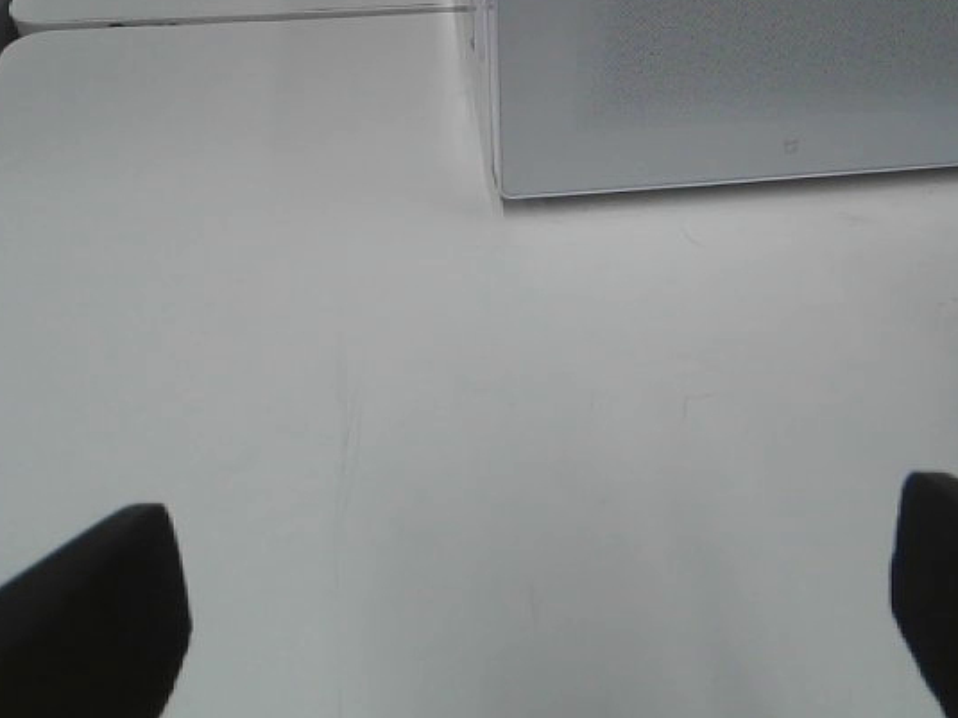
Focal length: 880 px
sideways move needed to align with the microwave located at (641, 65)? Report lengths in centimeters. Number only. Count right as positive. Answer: +5.8
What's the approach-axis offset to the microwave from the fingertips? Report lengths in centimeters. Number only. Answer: 39.7
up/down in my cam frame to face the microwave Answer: up
